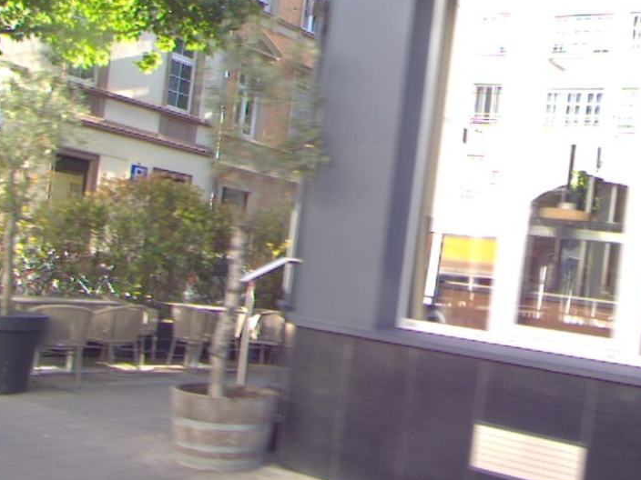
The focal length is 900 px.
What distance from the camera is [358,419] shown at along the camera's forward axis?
572 centimetres

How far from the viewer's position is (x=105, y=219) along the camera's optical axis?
11.7 meters

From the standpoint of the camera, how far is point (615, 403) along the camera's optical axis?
4.57m

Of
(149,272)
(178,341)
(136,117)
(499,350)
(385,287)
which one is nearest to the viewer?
(499,350)

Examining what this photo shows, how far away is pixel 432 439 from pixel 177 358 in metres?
7.66

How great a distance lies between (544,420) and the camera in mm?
4833

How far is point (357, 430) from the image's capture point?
5.71 metres

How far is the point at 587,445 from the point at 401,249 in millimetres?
1816

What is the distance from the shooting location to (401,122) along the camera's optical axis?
5845 mm

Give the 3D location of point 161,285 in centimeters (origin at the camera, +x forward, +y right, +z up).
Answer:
(1299, -212, -62)

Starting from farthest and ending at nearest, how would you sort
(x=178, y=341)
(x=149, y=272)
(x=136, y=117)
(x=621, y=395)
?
(x=136, y=117)
(x=149, y=272)
(x=178, y=341)
(x=621, y=395)

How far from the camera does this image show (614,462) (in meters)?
4.53

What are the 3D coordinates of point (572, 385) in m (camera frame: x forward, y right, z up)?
(4.76, 1.38, -0.77)

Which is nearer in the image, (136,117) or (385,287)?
(385,287)

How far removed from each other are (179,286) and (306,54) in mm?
7067

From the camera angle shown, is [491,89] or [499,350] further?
[491,89]

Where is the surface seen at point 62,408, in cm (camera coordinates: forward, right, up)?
(797, -212, -138)

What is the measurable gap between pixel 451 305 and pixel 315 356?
943 millimetres

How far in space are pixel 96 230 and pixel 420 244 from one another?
6.55 meters

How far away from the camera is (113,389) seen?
9.19m

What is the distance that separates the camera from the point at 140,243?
11.7 m

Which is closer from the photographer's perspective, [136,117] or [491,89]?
[491,89]

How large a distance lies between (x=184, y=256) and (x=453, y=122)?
690 centimetres
